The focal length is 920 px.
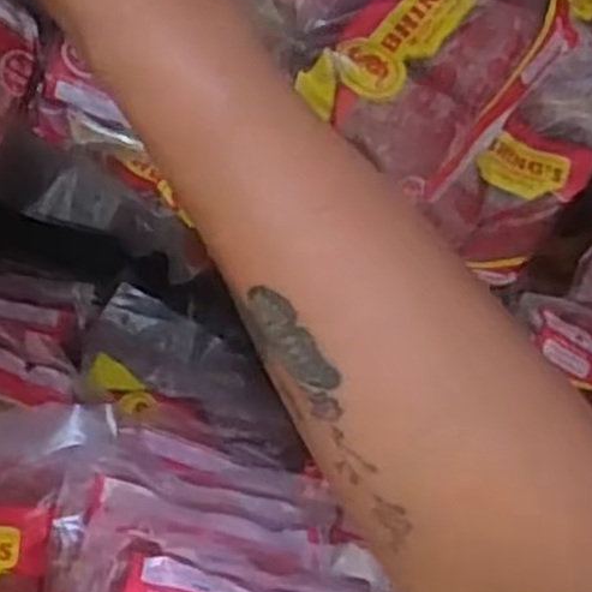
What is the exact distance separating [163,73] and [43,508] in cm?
22.1

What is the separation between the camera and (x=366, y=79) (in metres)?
0.367

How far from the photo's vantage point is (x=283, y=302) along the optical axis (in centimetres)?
26.7

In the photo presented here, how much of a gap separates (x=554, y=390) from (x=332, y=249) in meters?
0.072

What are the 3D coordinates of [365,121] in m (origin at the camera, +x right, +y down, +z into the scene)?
(0.028, -0.072, 0.374)

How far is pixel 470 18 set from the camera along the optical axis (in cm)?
37.4

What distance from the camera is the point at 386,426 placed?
0.841 feet

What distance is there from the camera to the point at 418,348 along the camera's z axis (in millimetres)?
255

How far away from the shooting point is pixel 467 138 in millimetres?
407

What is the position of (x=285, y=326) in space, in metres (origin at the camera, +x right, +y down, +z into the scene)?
(-0.003, 0.008, 0.268)

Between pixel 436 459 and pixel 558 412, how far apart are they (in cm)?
3.5

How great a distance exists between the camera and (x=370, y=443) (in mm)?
260

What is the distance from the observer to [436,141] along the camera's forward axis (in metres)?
0.396

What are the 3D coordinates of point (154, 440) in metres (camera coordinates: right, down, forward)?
(-0.074, 0.074, 0.485)

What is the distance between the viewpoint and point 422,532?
0.259 metres

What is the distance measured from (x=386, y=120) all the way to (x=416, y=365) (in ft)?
0.502
